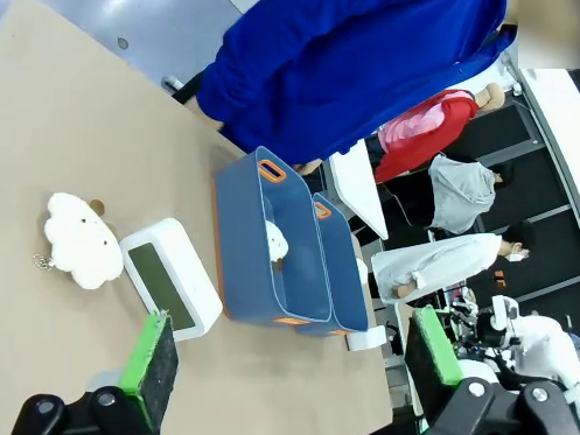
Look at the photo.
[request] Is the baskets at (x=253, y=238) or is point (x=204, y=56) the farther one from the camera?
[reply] point (x=204, y=56)
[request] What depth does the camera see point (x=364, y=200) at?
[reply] approx. 66.1 inches
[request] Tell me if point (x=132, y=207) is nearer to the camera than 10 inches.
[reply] no
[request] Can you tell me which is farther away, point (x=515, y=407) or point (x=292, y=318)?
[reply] point (x=292, y=318)
